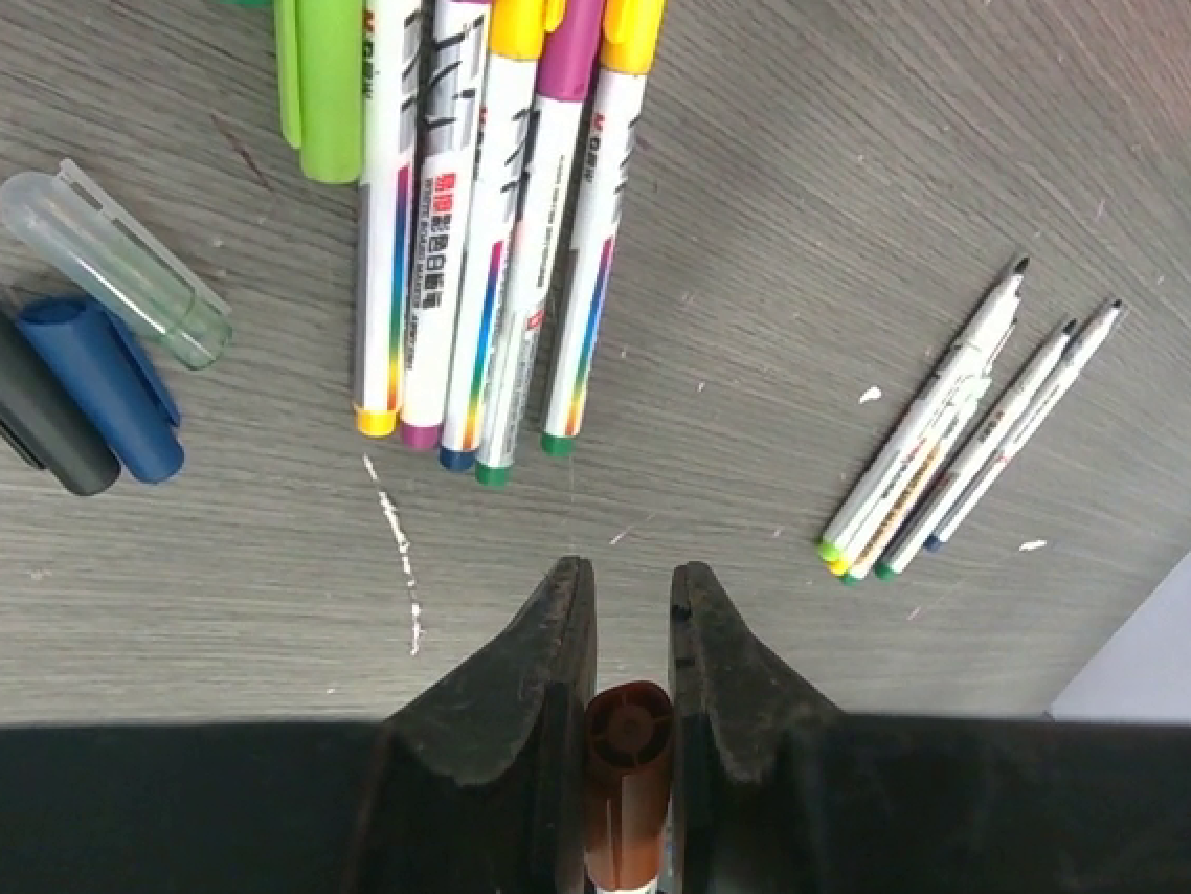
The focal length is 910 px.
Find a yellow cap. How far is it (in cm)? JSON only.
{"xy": [530, 21], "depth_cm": 16.8}
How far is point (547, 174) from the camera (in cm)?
19.0
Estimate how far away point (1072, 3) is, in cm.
25.9
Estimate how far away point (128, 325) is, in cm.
16.4
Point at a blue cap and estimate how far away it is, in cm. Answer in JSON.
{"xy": [86, 346], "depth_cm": 16.0}
